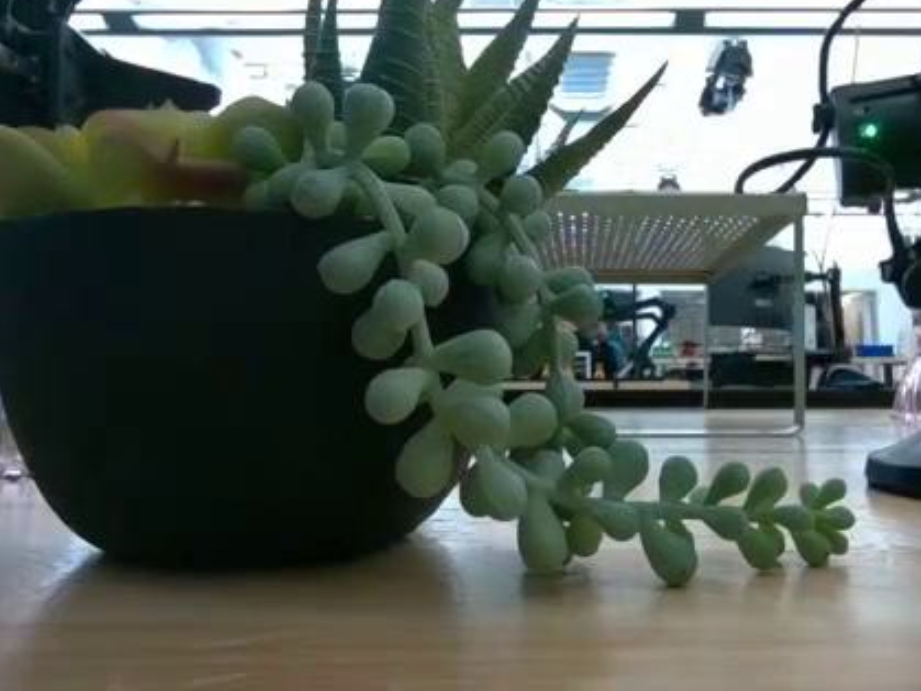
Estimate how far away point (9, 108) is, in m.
0.378
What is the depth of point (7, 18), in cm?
37.5
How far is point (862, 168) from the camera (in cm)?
44.1
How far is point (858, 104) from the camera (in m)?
0.448
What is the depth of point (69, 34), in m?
0.374
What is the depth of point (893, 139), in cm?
43.0
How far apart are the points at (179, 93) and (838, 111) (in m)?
0.387
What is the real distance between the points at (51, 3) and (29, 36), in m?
0.059
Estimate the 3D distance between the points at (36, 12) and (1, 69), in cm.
6.8
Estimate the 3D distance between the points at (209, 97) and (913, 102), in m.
0.410
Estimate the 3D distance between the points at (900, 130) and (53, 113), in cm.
46.6
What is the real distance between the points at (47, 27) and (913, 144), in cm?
47.7
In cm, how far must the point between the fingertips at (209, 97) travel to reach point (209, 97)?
0.3
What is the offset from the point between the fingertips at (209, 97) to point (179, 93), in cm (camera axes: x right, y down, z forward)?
-1.2, 0.0, -1.0
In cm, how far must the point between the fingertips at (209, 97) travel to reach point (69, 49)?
6.9
